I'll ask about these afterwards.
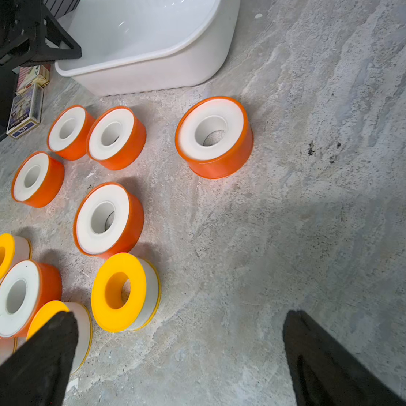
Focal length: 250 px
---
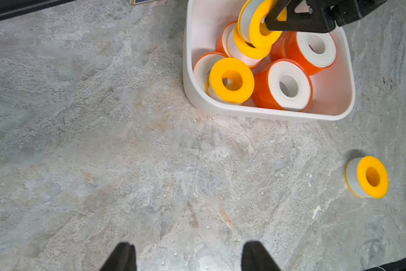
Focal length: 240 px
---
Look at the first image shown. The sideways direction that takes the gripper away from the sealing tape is right.
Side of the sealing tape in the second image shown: right.
